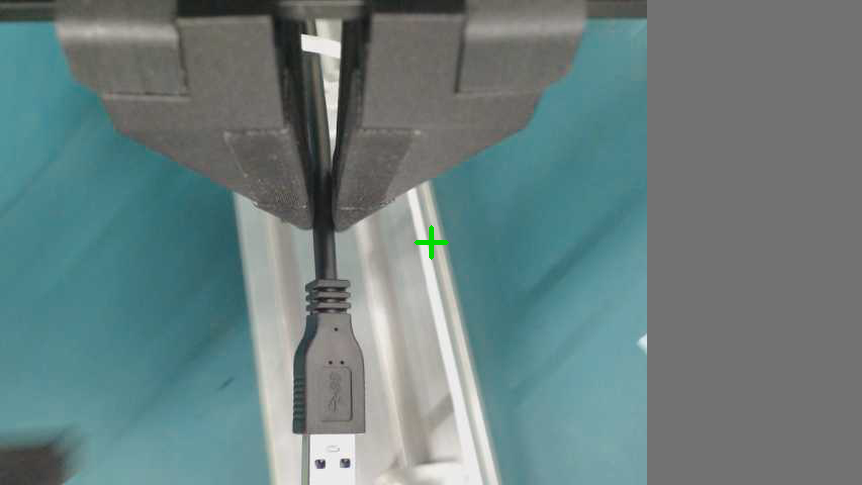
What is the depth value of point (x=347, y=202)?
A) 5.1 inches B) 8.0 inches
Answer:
A)
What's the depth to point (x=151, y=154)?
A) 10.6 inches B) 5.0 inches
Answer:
A)
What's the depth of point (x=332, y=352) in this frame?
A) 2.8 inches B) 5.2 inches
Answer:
B)
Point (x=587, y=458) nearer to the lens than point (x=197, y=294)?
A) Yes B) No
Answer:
A)
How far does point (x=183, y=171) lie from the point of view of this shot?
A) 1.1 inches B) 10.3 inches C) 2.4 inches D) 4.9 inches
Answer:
B)
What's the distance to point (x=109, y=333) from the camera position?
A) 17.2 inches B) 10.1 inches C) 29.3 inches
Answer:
B)
